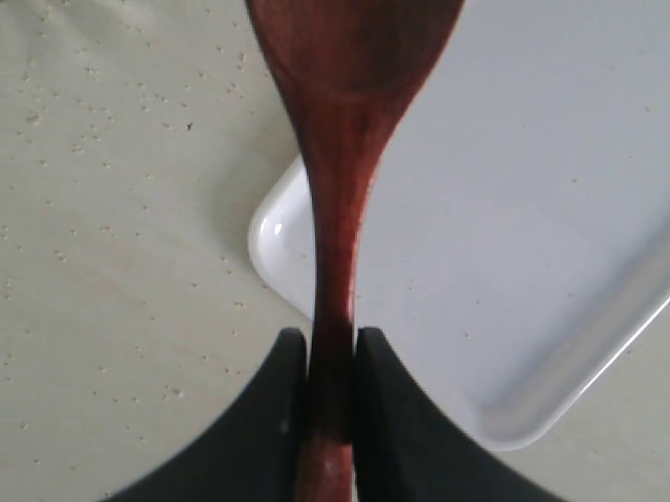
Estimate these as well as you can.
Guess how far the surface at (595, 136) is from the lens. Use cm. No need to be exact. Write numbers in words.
twenty-seven centimetres
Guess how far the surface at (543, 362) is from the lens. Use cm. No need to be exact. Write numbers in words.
twenty-nine centimetres
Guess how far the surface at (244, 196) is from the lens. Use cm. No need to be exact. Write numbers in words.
twenty-eight centimetres
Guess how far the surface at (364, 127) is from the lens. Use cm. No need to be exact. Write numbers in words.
ten centimetres
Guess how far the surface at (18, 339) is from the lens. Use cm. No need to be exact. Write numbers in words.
twenty-nine centimetres
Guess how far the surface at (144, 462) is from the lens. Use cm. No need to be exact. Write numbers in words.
thirty centimetres
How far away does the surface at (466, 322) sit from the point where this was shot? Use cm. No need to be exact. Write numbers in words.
twenty-nine centimetres
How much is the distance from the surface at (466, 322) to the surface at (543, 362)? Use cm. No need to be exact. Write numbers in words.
five centimetres
